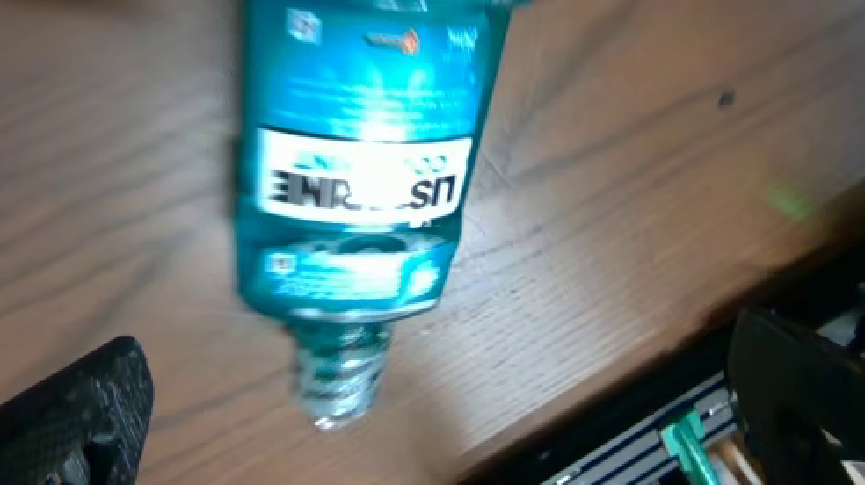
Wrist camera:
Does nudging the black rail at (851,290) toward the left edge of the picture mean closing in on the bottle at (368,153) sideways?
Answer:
Yes
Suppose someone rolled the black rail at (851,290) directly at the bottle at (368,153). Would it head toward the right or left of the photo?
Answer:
Left
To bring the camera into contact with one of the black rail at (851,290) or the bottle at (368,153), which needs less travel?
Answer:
The bottle
